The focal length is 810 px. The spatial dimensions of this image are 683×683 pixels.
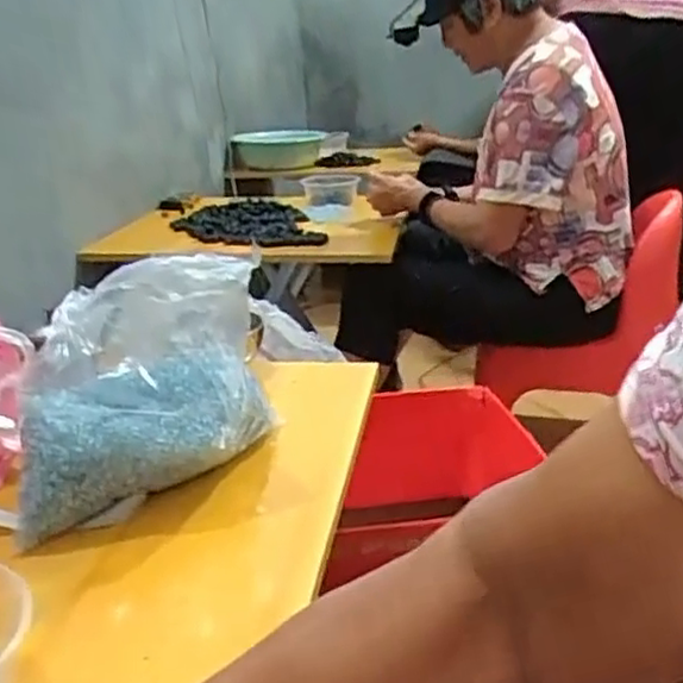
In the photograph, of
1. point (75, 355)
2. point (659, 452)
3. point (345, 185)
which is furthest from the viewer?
point (345, 185)

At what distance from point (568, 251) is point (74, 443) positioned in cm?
108.5

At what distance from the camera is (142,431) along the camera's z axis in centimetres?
61.8

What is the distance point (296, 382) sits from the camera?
92.4cm

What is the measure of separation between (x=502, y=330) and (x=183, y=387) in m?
0.95

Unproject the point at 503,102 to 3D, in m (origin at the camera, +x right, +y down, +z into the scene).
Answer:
(0.277, -0.407, 1.377)

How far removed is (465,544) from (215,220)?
1.35m

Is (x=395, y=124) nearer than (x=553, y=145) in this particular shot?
No

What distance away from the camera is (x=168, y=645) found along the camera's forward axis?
2.125 ft

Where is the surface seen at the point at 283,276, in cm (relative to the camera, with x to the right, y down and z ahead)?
(-12.1, -13.6, 169.0)

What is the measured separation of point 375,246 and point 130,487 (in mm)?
961

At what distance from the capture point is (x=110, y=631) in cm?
62.8

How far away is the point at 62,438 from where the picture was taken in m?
0.60

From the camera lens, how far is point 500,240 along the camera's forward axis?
57.67 inches

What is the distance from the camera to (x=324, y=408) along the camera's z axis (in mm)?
943

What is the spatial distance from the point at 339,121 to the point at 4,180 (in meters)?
1.31

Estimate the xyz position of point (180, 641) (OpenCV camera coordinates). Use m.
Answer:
(-0.130, 0.243, 0.649)

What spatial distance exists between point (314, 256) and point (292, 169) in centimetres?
107.6

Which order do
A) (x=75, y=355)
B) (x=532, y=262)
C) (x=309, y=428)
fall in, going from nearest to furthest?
(x=75, y=355), (x=309, y=428), (x=532, y=262)

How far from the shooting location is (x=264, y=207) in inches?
67.29

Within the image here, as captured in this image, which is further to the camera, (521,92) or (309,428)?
(521,92)

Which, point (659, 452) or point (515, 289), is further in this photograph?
point (515, 289)

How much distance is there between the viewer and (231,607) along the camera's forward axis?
2.139ft
